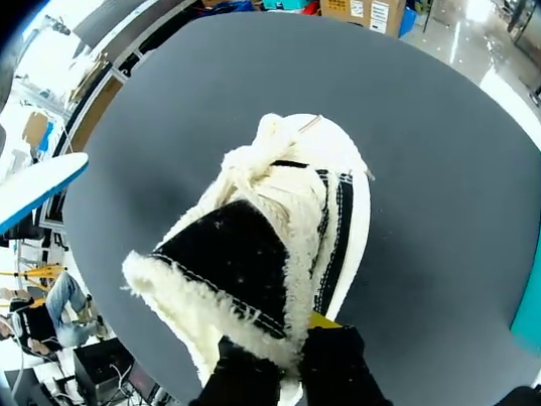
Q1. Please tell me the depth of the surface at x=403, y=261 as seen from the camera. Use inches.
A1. About 6.7 in from the camera.

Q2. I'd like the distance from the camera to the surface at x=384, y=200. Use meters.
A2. Looks like 0.190 m.

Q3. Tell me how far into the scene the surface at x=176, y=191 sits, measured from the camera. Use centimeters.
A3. Close to 25.5 cm.

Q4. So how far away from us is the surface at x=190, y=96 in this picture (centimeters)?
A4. Around 30.0 cm.

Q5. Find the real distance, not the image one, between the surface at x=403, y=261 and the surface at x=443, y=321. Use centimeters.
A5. About 9.1 cm, straight-line.

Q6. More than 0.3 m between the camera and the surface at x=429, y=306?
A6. No

